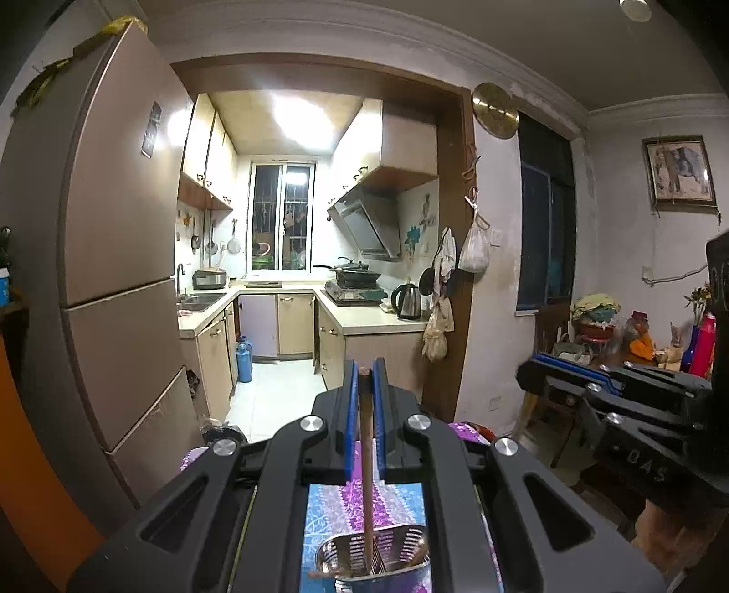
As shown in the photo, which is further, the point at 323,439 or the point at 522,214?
the point at 522,214

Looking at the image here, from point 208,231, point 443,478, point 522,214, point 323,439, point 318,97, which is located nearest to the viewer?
point 443,478

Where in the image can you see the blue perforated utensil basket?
[378, 563]

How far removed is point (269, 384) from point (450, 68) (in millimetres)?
2785

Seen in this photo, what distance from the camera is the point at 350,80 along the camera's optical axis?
110.9 cm

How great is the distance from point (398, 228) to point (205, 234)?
7.116 ft

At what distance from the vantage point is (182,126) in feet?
2.332

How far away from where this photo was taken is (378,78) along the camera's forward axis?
1.085 m

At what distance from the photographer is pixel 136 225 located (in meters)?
0.561

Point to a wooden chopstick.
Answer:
(367, 465)

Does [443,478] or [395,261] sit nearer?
[443,478]

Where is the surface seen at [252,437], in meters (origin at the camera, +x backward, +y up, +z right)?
(-1.611, -0.905, -0.761)

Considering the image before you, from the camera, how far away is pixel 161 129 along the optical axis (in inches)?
22.45

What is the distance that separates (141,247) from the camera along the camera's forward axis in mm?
606

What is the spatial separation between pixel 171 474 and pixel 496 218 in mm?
1819

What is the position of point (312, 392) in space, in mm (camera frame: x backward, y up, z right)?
(-2325, -784, -469)

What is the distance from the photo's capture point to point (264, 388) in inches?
91.24

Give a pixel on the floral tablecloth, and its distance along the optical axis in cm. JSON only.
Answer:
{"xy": [339, 501], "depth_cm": 45.1}

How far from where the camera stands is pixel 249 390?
7.330 ft

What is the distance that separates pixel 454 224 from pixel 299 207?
7.904 ft
